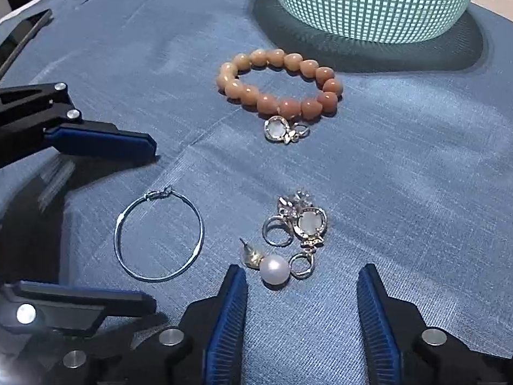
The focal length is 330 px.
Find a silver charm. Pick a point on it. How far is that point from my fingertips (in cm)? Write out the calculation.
Where the fingertips would meet: pixel (300, 283), depth ≈ 12.9 cm
Silver charm: pixel (278, 129), depth ≈ 17.3 cm
Forward = object depth − fingertip depth = 17.3 − 12.9 = 4.4 cm
Right of the fingertips ≈ -1.1 cm
Down from the fingertips ≈ -6.9 cm
Total distance = √(forward² + right² + down²) = √(4.4² + (-1.1)² + (-6.9)²) = 8.3 cm
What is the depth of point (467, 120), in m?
0.177
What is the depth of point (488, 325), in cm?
11.2
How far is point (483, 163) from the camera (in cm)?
16.0
